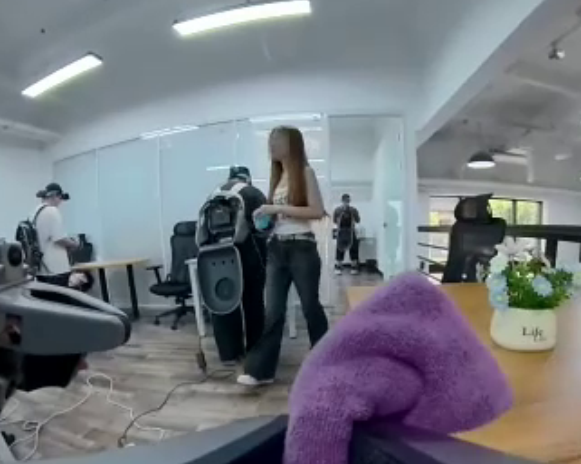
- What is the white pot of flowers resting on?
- A wooden table
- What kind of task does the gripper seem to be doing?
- Handling a cloth
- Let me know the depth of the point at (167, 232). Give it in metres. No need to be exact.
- 3.6 meters
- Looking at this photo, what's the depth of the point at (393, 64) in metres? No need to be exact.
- 3.1 meters
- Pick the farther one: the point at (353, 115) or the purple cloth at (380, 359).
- The point at (353, 115)
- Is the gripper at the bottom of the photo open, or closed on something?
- It appears to be closed on the fabric.
